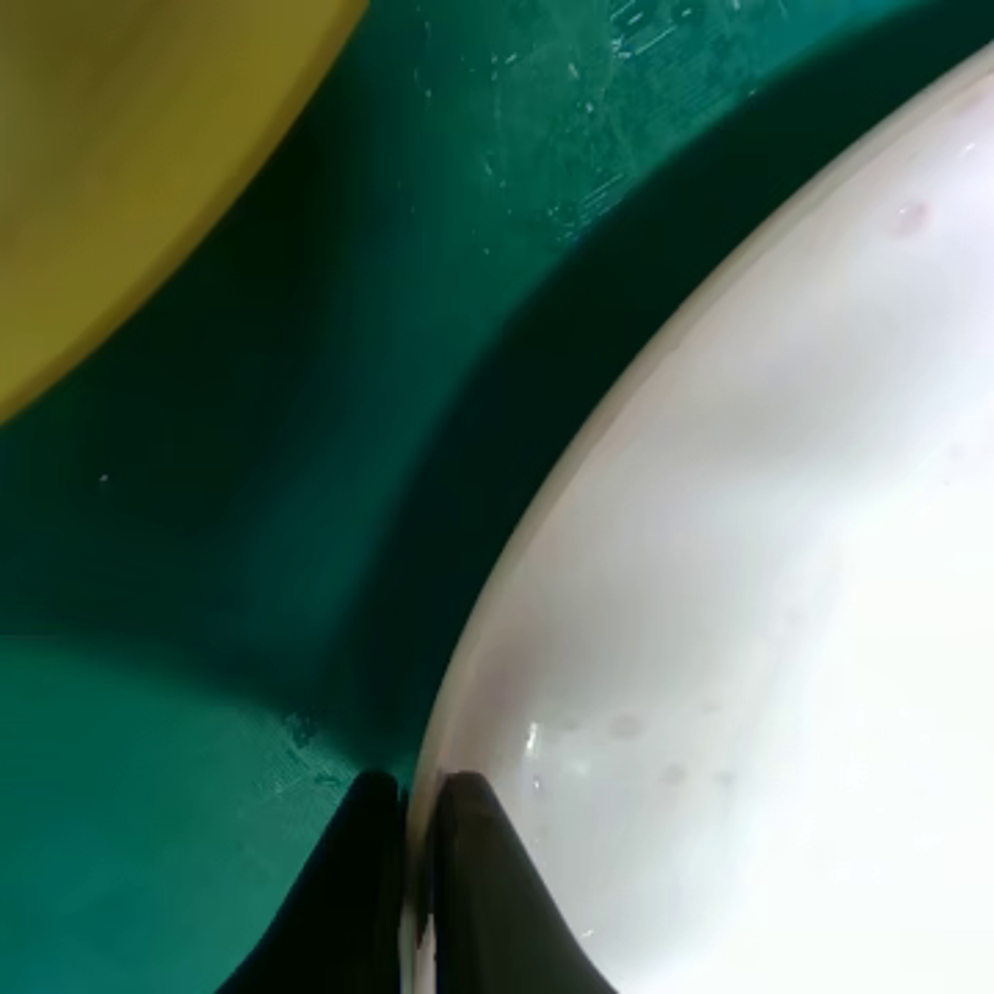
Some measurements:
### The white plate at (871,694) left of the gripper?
nope

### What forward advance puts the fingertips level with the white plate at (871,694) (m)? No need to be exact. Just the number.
0.01

